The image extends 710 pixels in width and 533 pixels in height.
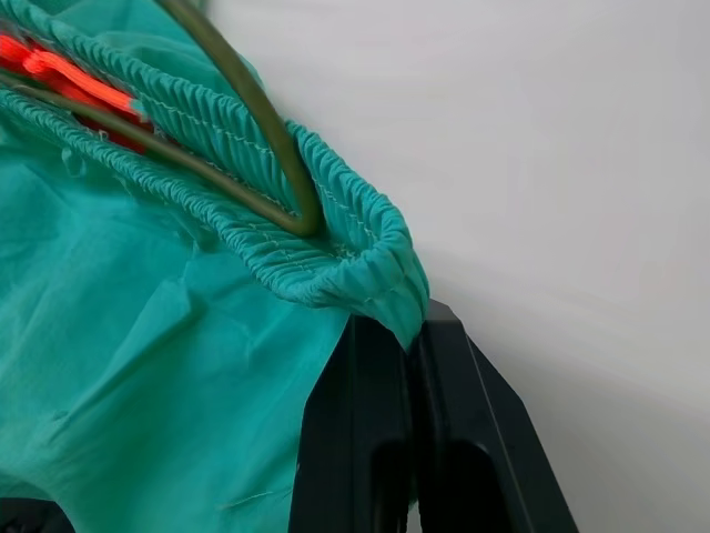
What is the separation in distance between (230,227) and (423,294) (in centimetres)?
4.5

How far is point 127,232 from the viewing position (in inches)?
5.11

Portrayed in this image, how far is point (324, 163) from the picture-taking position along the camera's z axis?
0.248 feet

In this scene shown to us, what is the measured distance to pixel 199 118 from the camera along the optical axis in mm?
96

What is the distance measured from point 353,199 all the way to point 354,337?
0.023 meters

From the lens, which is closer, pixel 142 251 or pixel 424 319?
pixel 424 319

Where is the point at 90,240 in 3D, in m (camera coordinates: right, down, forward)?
(-0.079, -0.008, 0.132)

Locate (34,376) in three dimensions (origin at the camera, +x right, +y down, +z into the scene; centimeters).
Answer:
(-8.5, 3.0, 11.6)

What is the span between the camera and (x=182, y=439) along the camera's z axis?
109mm

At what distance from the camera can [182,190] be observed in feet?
0.343

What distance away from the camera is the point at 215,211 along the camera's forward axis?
96 mm

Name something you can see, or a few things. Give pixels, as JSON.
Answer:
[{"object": "wire", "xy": [260, 122]}]

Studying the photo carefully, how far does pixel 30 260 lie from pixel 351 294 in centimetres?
12.8

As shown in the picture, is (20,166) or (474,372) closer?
(474,372)

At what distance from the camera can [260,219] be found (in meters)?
0.093

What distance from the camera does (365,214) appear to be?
7.1cm

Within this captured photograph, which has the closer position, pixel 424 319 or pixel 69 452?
pixel 424 319

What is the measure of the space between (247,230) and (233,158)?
0.018 metres
